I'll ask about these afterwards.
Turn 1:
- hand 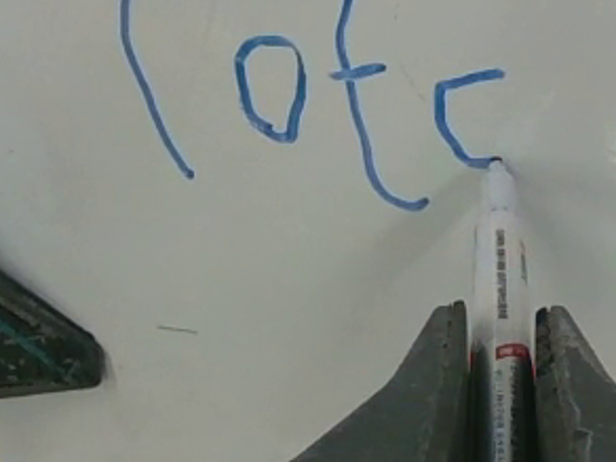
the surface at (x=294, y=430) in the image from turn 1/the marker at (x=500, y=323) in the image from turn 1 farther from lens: the surface at (x=294, y=430) in the image from turn 1
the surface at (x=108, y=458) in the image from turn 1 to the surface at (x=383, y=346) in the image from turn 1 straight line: 10 centimeters
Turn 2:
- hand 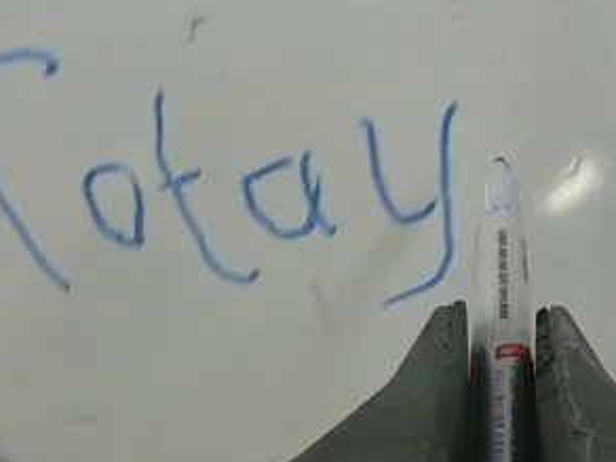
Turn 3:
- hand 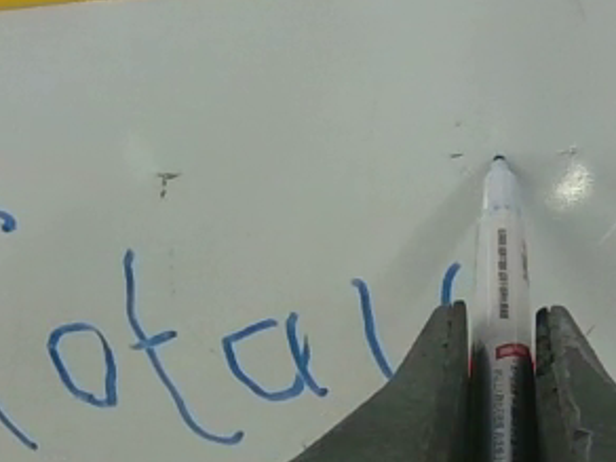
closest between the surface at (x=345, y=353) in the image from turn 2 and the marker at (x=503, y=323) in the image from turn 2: the marker at (x=503, y=323) in the image from turn 2
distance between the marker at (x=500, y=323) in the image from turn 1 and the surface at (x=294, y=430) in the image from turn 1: 15 centimeters
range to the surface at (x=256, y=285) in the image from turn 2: 29 centimeters
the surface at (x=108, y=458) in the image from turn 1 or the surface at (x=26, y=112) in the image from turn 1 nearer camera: the surface at (x=26, y=112) in the image from turn 1
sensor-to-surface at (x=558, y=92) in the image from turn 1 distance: 21 centimeters
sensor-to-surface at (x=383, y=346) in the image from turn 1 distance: 26 centimeters
